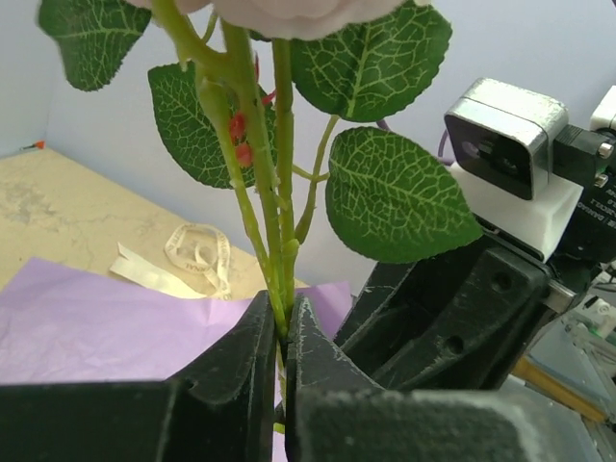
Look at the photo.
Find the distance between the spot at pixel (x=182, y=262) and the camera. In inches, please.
28.8in.

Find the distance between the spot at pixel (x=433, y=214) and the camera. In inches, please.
3.9in.

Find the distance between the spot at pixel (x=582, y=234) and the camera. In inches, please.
8.1in.

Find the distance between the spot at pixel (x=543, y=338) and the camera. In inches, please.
42.3in.

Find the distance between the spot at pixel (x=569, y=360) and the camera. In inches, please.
41.0in.

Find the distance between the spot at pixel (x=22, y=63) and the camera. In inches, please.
29.2in.

